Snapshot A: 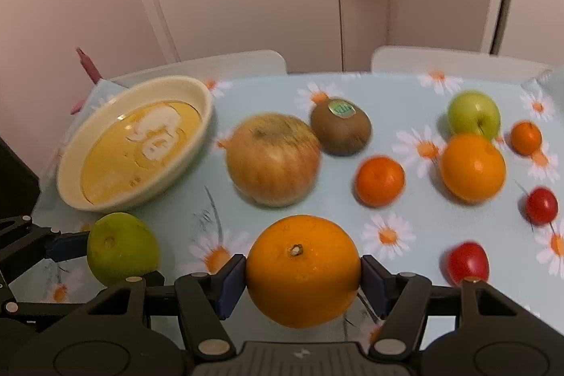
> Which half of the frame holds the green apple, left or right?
left
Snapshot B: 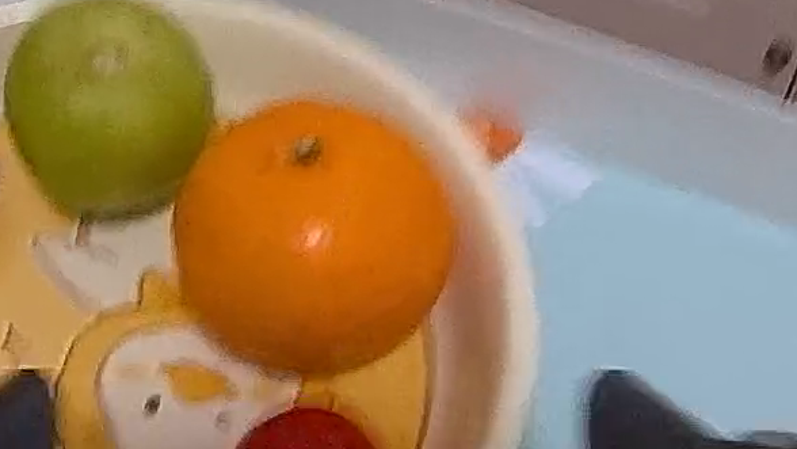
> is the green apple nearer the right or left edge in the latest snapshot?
left
